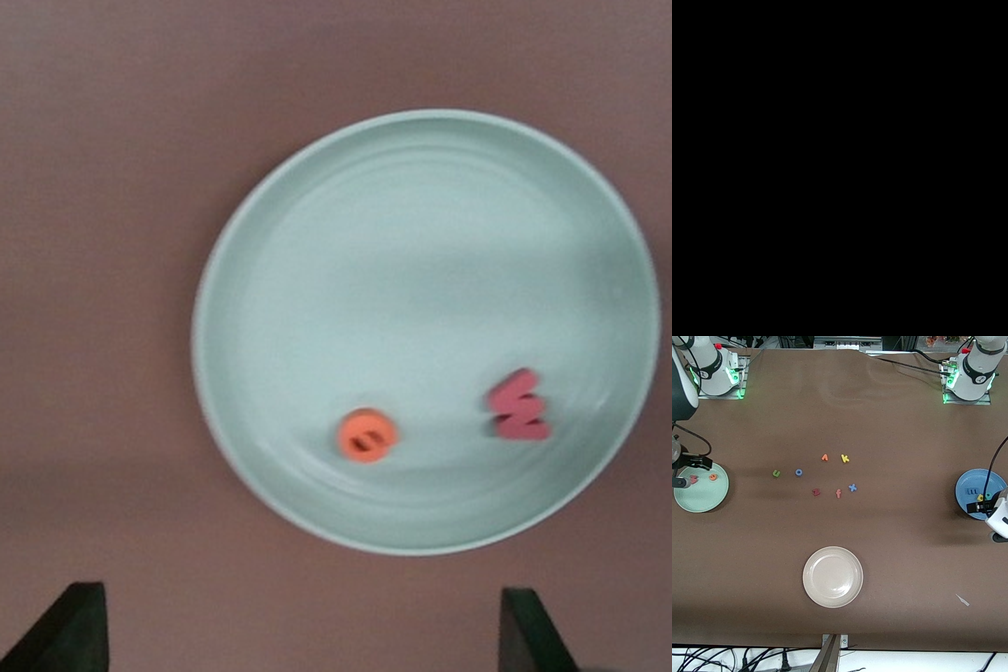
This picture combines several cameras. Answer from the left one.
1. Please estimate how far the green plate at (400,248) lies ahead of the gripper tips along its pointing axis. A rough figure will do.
Around 14 cm to go.
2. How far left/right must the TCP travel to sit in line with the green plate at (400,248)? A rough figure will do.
3 cm to the right to line up with the green plate at (400,248).
